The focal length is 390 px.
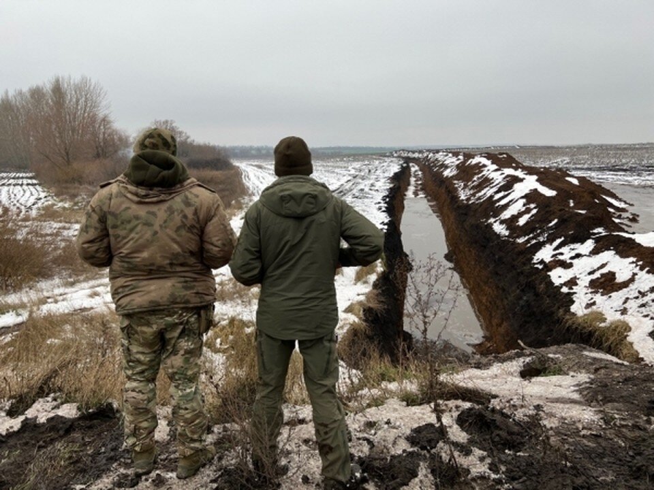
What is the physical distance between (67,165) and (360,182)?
25.1m

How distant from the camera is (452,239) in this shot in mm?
14977

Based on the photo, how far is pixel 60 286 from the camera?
9.24 meters

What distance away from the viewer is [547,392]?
3350 mm

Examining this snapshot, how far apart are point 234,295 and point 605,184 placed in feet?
87.6

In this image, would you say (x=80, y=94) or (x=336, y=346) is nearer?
(x=336, y=346)

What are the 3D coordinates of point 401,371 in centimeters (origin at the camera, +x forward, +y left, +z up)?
(382, -73, -124)

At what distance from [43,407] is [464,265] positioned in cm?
1130

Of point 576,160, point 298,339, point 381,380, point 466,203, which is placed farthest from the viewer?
point 576,160

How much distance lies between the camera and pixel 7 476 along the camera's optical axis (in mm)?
2338

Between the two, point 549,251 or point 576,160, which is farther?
point 576,160

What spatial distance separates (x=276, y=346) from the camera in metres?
2.23

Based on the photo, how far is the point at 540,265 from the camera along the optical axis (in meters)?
8.85

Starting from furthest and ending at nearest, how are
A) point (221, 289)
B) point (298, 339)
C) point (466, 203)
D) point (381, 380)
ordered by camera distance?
1. point (466, 203)
2. point (221, 289)
3. point (381, 380)
4. point (298, 339)

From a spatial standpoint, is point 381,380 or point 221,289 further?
point 221,289

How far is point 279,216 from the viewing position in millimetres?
2102

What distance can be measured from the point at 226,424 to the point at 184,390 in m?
0.71

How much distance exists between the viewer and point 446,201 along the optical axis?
66.1 ft

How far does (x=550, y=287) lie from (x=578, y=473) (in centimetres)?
640

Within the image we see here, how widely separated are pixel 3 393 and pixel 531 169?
20993 millimetres

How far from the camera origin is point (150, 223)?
2.15 m

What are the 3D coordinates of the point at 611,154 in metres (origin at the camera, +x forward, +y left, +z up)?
(62.28, -45.38, 14.51)

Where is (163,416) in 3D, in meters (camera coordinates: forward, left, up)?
(3.11, 1.30, -1.36)
